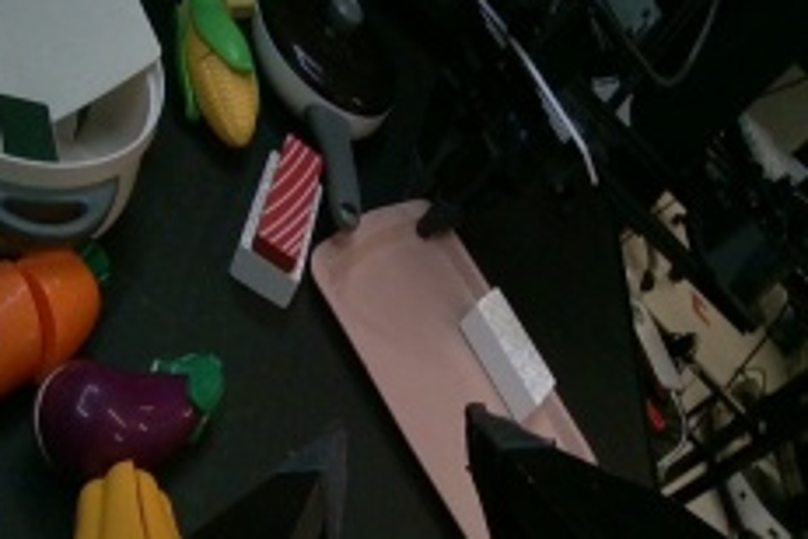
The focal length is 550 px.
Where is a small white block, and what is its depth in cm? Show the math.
Location: (494, 337)
Edge pixels: (487, 367), (529, 341)
Span in pixels = sqrt((529 - 487)**2 + (367 - 341)**2) = 49 px
Actual span ~ 3.5 cm
Distance = focal length * actual span / span in pixels = 550 * 3.5 / 49 = 39.3 cm
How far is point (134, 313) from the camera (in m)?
0.27
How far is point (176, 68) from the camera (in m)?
0.36
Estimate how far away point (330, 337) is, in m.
0.34
